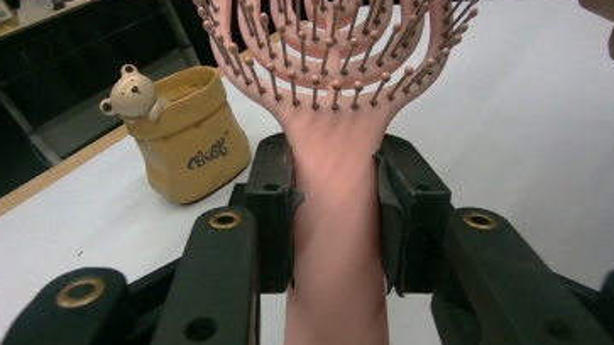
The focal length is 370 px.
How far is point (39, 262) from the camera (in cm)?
27.6
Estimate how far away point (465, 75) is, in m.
0.33
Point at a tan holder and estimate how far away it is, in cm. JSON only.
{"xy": [195, 147], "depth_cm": 25.9}
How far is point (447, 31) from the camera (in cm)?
10.5
